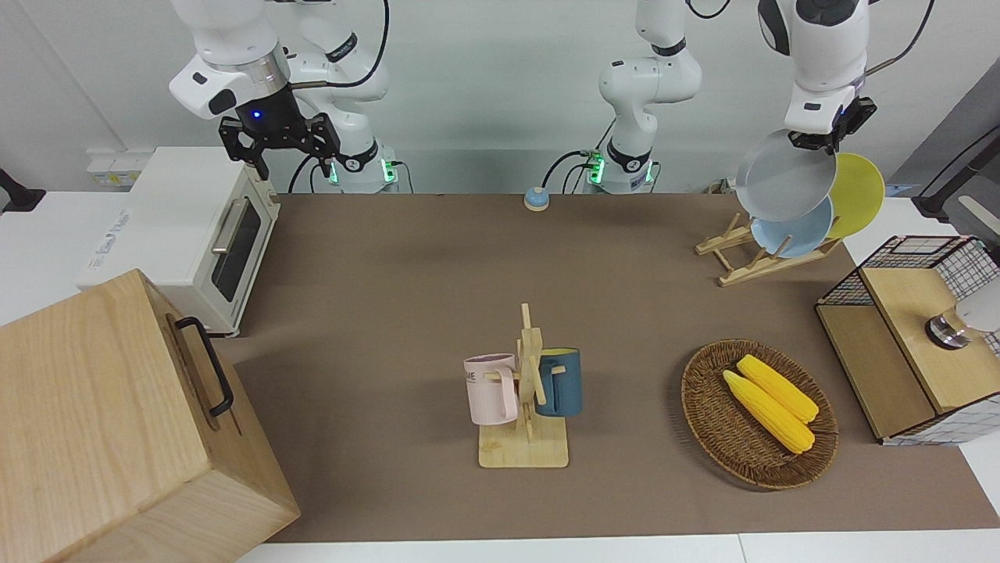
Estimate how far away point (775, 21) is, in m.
0.685
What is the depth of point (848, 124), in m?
0.828
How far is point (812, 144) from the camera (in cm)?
84.3
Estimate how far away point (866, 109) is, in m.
0.792
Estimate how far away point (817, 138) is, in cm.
85.1
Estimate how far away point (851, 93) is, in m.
0.697
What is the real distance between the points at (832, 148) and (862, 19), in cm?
31.0
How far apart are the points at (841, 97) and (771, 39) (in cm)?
13.1
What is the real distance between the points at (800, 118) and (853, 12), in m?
0.158
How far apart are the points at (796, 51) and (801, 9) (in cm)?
6.0
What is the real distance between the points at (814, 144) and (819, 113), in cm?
15.7
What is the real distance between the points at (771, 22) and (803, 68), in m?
0.082
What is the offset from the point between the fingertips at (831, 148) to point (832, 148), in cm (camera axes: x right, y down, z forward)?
-1.0, 0.5, -1.7
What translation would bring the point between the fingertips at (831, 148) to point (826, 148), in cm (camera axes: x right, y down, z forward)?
-1.9, 0.3, -1.2
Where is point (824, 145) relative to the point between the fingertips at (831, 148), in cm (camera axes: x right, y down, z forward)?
-2.9, 0.1, -2.3
